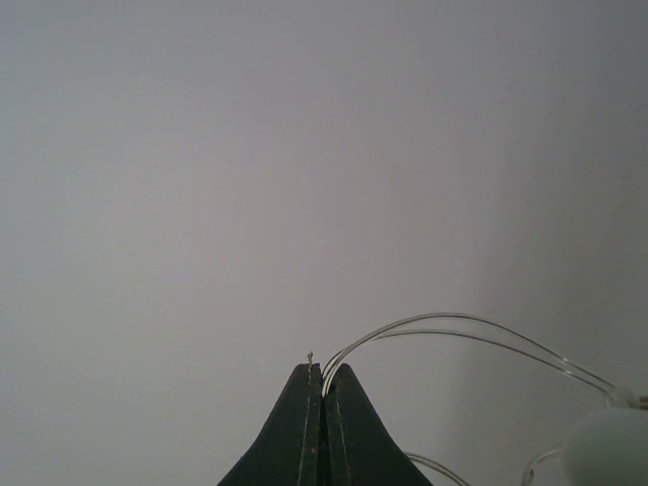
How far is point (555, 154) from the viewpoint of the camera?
16.57 inches

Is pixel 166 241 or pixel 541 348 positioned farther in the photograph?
pixel 541 348

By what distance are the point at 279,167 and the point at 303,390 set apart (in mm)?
332

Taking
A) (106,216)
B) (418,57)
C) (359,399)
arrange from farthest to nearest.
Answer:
(418,57)
(106,216)
(359,399)

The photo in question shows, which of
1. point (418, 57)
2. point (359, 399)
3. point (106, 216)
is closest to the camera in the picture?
point (359, 399)

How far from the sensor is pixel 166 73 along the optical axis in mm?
385

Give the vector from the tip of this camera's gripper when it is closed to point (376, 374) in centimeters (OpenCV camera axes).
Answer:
(5.3, 9.2, 29.9)

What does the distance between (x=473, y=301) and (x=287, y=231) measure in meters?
0.204

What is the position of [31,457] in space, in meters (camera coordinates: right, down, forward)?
(-0.267, 0.193, 0.362)

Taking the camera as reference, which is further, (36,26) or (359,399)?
(36,26)

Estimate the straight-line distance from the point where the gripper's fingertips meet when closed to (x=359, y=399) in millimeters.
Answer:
23

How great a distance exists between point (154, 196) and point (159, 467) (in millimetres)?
257

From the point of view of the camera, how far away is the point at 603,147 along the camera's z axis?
0.427 metres

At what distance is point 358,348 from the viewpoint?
1.292 ft

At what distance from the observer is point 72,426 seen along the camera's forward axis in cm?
36.5

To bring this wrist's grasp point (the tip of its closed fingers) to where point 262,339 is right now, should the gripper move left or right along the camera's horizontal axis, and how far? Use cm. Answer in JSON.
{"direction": "left", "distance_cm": 5.9}

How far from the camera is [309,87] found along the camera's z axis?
395 millimetres

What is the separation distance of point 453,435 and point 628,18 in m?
0.487

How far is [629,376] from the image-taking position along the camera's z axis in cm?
42.2

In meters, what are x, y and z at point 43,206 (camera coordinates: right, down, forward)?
(-0.261, -0.038, 0.367)

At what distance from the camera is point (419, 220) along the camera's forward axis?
0.404 metres

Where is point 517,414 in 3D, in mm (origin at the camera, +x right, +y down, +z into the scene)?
(201, 172, 404)

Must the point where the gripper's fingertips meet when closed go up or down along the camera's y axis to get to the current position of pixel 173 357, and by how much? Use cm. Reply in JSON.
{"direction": "down", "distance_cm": 7.1}

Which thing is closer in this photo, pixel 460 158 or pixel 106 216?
pixel 106 216

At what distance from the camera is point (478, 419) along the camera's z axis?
0.403 m

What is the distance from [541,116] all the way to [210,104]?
345 millimetres

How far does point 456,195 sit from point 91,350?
0.386 m
